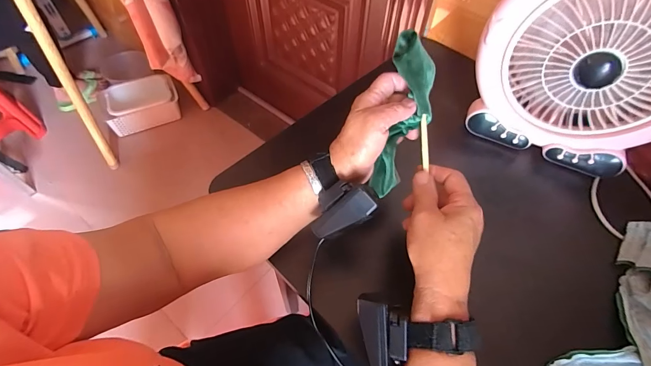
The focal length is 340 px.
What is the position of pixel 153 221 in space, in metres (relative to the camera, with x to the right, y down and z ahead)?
(-0.171, 0.038, 0.333)

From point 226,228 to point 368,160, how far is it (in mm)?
158

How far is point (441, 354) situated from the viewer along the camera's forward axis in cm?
26.0

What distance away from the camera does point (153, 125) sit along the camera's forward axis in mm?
1481

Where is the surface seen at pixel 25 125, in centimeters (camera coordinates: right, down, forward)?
(-121.6, -23.4, 136.0)

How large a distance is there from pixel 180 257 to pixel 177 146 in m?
1.342

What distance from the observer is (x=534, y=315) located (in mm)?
347

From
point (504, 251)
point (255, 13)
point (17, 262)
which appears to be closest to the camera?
point (17, 262)

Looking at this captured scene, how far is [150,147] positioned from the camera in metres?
1.507

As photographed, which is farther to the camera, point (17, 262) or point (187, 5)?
point (187, 5)

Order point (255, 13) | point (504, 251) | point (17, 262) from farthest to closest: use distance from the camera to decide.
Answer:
point (255, 13)
point (504, 251)
point (17, 262)

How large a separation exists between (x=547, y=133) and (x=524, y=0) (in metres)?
0.172

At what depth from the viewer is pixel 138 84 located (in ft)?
4.880

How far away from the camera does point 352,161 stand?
33.6 cm

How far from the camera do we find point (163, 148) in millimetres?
1522

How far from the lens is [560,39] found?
368 mm

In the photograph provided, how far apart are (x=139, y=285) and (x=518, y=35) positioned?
18.60 inches

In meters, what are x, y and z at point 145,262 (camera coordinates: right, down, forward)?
(-0.163, 0.072, 0.304)

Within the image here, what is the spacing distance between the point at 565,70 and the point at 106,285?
51.1cm

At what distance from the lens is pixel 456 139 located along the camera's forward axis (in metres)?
0.485

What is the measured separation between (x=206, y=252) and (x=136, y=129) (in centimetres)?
137.1

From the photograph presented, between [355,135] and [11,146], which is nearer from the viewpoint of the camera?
[355,135]
